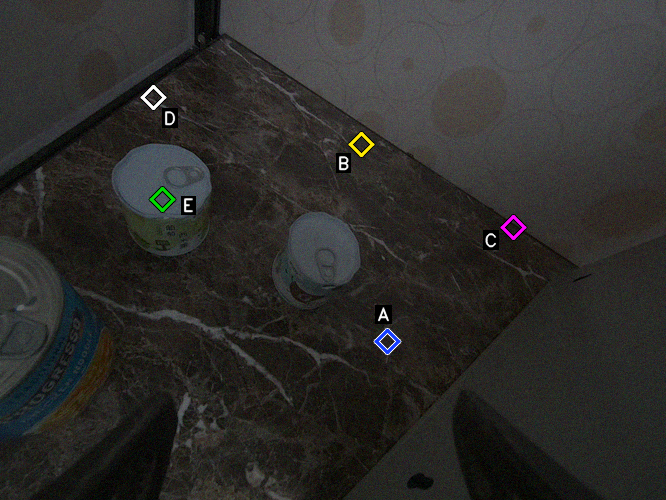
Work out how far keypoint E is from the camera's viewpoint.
8.7 inches
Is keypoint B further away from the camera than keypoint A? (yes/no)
yes
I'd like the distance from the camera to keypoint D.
13.1 inches
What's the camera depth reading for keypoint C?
21.3 inches
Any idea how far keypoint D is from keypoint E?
7.8 inches
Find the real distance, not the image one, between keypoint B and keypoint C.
12.5 inches
